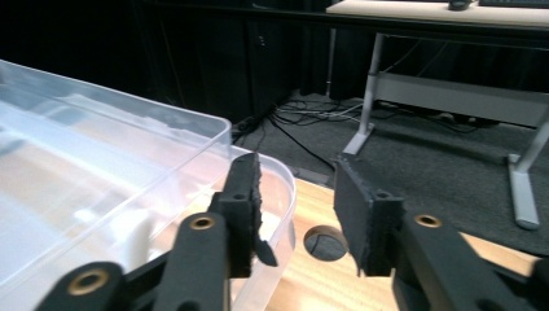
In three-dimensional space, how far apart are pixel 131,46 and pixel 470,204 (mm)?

1681mm

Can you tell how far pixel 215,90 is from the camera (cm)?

162.3cm

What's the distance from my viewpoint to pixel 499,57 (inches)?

58.1in

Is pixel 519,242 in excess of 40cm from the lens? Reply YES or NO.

YES

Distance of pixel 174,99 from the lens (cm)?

152.4cm

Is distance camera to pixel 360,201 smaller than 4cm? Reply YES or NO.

NO

